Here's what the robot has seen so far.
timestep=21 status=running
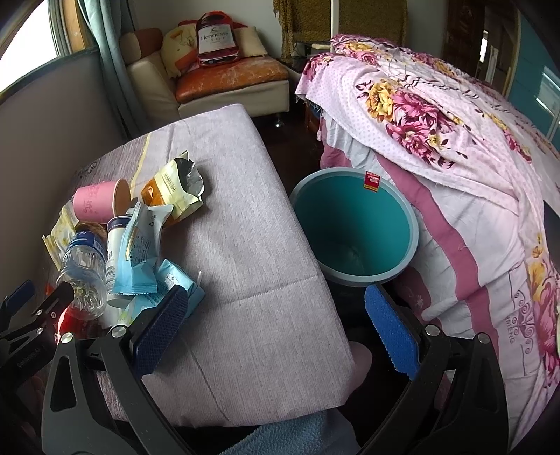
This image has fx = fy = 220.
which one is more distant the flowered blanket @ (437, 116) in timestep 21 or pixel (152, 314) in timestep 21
the flowered blanket @ (437, 116) in timestep 21
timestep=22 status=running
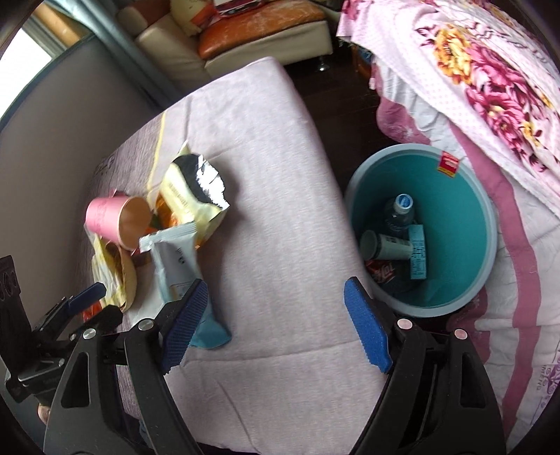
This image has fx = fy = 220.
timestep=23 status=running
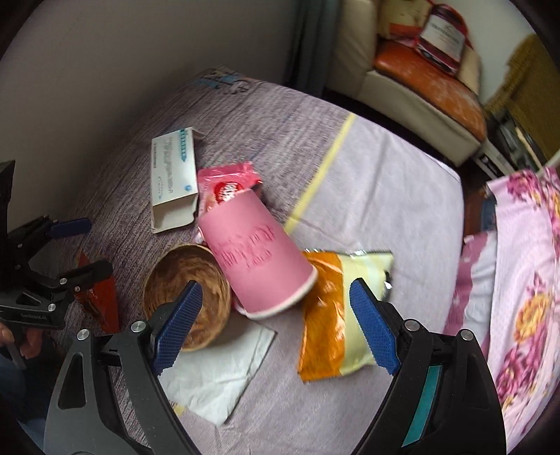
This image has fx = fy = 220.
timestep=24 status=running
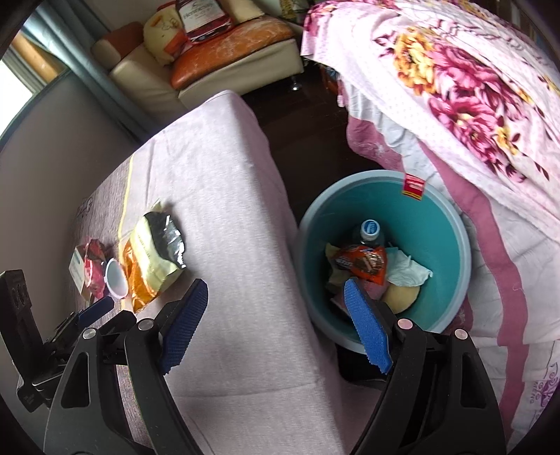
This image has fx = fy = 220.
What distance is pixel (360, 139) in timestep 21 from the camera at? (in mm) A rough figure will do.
around 471 mm
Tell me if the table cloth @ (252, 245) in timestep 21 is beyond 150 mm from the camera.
yes
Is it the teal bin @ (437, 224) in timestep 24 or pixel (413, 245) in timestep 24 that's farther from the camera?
pixel (413, 245) in timestep 24
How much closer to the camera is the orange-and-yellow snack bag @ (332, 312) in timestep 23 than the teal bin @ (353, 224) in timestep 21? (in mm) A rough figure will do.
297 mm
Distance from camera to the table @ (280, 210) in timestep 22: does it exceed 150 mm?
yes
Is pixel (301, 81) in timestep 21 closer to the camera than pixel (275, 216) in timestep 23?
no
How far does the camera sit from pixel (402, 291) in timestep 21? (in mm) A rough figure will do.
around 494 mm
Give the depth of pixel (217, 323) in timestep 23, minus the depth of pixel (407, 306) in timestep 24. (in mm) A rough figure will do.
-119 mm
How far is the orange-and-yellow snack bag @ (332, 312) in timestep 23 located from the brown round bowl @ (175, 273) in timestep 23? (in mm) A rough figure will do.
around 166 mm
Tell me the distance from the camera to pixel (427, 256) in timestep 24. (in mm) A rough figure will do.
around 293 mm
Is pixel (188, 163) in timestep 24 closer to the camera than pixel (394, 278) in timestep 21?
yes
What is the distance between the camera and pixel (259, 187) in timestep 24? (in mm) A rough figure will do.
around 248 mm
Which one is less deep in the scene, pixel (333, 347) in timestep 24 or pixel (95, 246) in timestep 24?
pixel (333, 347) in timestep 24
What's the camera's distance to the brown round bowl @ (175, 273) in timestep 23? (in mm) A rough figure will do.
around 209 mm
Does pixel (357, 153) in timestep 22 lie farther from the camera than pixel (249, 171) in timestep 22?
yes
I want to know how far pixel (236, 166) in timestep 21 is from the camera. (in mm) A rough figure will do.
around 336 mm
